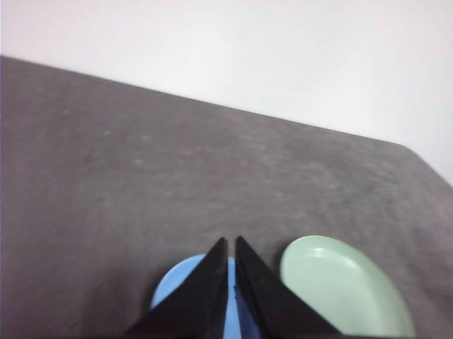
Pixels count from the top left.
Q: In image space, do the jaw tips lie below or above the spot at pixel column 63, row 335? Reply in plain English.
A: The jaw tips appear above the spot at pixel column 63, row 335 in the 2D image.
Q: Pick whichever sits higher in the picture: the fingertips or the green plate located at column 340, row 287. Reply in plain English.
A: In the picture, the fingertips appear higher than the green plate located at column 340, row 287.
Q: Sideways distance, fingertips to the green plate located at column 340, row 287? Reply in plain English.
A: The lateral move that lines the hand up with the green plate located at column 340, row 287 is 0.161 meters right.
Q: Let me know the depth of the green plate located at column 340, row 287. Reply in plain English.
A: The estimated depth of the green plate located at column 340, row 287 from the camera is 0.479 meters.
